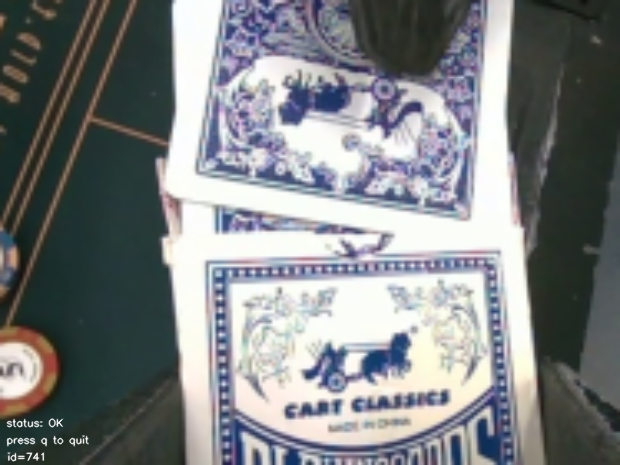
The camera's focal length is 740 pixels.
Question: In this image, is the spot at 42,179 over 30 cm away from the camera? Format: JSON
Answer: {"answer": true}

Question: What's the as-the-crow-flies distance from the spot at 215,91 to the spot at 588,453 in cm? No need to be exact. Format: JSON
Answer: {"answer_cm": 9}

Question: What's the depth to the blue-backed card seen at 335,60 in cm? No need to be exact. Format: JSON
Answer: {"answer_cm": 14}

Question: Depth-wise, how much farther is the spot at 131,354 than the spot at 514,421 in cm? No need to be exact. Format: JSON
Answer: {"answer_cm": 26}

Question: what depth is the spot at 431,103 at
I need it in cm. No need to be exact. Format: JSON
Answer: {"answer_cm": 14}

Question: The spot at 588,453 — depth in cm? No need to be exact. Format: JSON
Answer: {"answer_cm": 10}

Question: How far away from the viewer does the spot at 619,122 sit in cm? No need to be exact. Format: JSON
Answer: {"answer_cm": 48}

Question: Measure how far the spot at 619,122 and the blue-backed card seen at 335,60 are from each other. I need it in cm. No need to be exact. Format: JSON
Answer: {"answer_cm": 39}

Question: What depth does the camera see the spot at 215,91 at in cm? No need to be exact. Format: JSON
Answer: {"answer_cm": 14}

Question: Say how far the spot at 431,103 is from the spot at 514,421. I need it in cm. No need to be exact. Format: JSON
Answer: {"answer_cm": 6}

